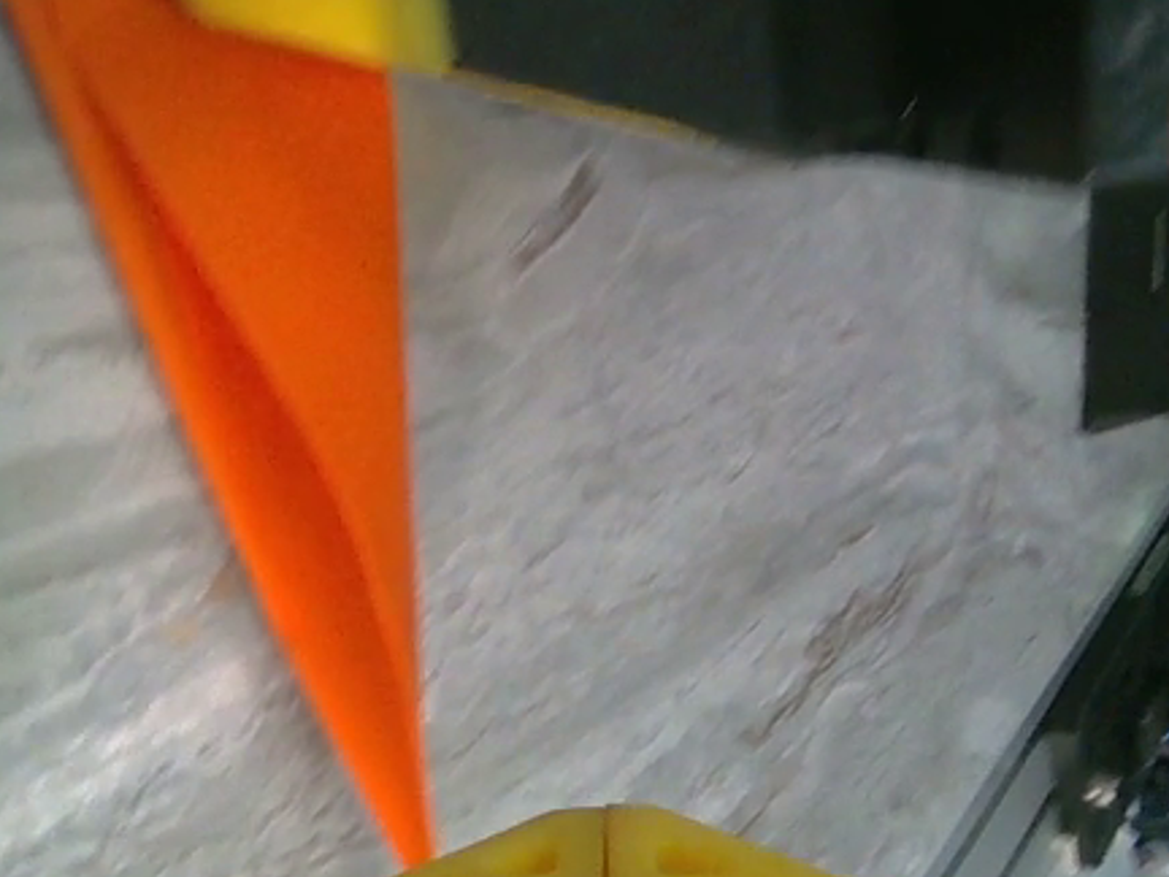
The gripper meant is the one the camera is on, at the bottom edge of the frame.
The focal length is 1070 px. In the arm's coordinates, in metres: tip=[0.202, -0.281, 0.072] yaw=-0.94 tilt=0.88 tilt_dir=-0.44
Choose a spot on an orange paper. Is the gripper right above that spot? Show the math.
Orange paper: at (236, 163)
Where the gripper would land: (250, 718)
Gap right in the picture ≈ -0.002 m
Gap up in the picture ≈ 0.068 m
Picture right, in the arm's axes = (cos(yaw), sin(yaw)) = (cos(-0.94), sin(-0.94)) = (0.590, -0.808)
Picture up, in the arm's axes = (-sin(yaw), cos(yaw)) = (0.808, 0.590)
Move = gap right × picture right + gap up × picture up = -0.002 × (0.590, -0.808) + 0.068 × (0.808, 0.590) = (0.054, 0.042) m
New position = tip + move = (0.202, -0.281) + (0.054, 0.042) = (0.256, -0.239) m
Length of the move = √(0.054² + 0.042²) = 0.068 m
Lined up (within 0.02 m)? 0.068 ≥ 0.02, so no
